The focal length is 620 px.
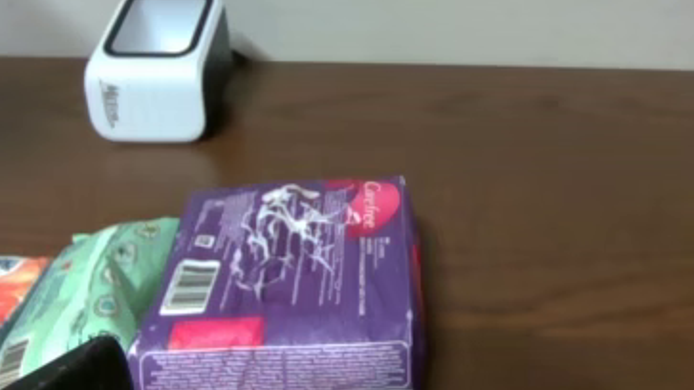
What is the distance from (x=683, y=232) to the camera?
0.364m

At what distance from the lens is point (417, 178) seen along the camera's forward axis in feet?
1.425

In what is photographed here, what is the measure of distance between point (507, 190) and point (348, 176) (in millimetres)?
111

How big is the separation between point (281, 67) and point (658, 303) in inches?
16.04

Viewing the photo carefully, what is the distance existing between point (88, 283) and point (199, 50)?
0.223m

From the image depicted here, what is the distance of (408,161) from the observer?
454mm

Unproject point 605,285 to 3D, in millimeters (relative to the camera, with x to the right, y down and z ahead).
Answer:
(144, 51, 334)

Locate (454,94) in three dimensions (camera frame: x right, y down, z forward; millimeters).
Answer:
(96, -89, 539)

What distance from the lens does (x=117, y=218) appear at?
0.422 meters

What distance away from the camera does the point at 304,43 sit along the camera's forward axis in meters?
0.600

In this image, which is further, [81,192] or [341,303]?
[81,192]

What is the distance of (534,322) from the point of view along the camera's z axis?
31.8 cm

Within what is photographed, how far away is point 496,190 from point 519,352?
14.0 cm

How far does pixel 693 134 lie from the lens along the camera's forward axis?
1.502ft

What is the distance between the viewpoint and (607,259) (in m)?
0.351

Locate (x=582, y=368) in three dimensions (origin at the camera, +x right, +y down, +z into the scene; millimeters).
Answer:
(114, 84, 292)

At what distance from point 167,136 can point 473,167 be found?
0.232 m

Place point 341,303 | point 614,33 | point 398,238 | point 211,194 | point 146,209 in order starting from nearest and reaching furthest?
point 341,303, point 398,238, point 211,194, point 146,209, point 614,33

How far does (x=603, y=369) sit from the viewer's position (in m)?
0.289

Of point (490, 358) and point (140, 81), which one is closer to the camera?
point (490, 358)

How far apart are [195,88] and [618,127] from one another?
1.073 feet

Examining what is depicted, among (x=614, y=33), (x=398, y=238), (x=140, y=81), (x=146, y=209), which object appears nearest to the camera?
(x=398, y=238)

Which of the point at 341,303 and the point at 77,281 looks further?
the point at 77,281
